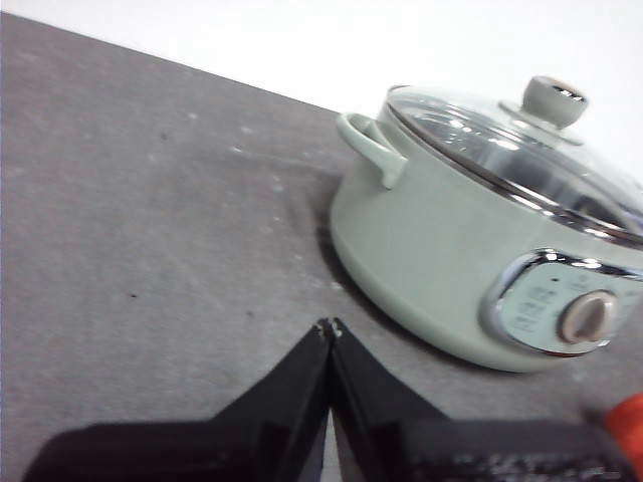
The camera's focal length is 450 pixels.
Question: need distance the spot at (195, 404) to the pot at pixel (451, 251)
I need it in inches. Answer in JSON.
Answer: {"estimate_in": 7.0}

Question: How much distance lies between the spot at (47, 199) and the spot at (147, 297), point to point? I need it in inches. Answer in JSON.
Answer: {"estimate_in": 4.6}

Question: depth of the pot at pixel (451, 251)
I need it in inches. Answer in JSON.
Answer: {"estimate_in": 11.6}

